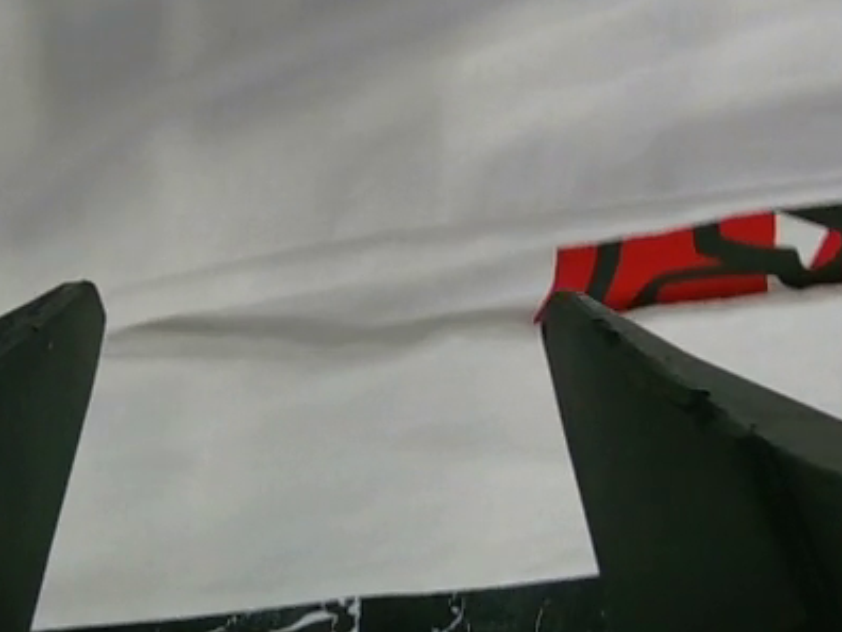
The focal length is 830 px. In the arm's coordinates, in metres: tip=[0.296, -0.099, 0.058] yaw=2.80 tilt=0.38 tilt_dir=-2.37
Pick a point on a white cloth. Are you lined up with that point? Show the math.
White cloth: at (275, 39)
Where the gripper would land: (286, 176)
Error right in the image ~ -0.001 m
Error up in the image ~ 0.034 m
Image right, in the arm's axes = (cos(yaw), sin(yaw)) = (cos(2.80), sin(2.80)) = (-0.942, 0.335)
Image up, in the arm's axes = (-sin(yaw), cos(yaw)) = (-0.335, -0.942)
Move = error right * image right + error up * image up = -0.001 * (-0.942, 0.335) + 0.034 * (-0.335, -0.942) = (-0.010, -0.032) m
Target = tip + move = (0.296, -0.099) + (-0.010, -0.032) = (0.286, -0.131) m
Length of the move = sqrt((-0.010)**2 + (-0.032)**2) = 0.034 m
Lined up (within 0.02 m)? 0.034 >= 0.02, so no
